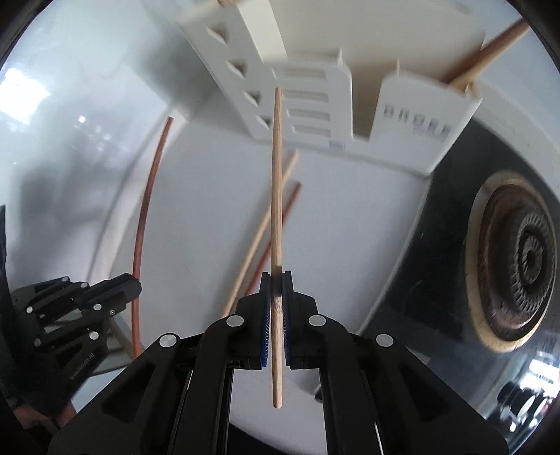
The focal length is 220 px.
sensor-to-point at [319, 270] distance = 7.5 inches.
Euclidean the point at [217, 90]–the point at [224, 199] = 7.5 inches.
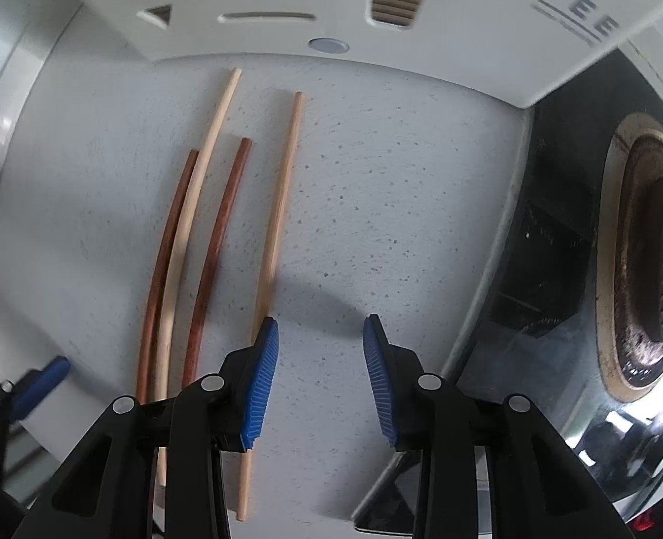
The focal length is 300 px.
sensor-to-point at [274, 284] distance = 4.9 inches.
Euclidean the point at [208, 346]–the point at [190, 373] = 0.7 inches.
